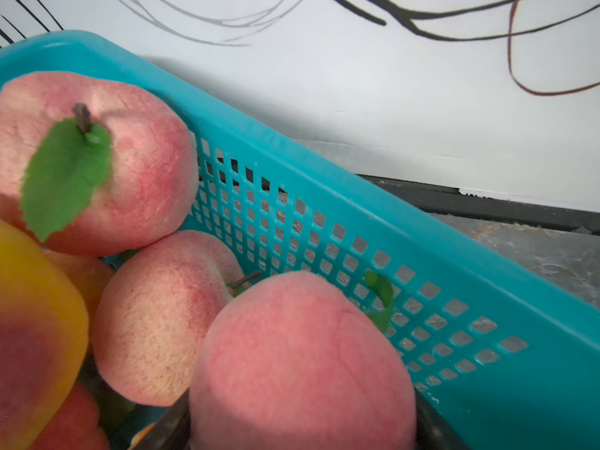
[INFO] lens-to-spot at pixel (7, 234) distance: 72 mm
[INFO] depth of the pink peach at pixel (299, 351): 65 mm
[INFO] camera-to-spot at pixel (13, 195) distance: 85 mm
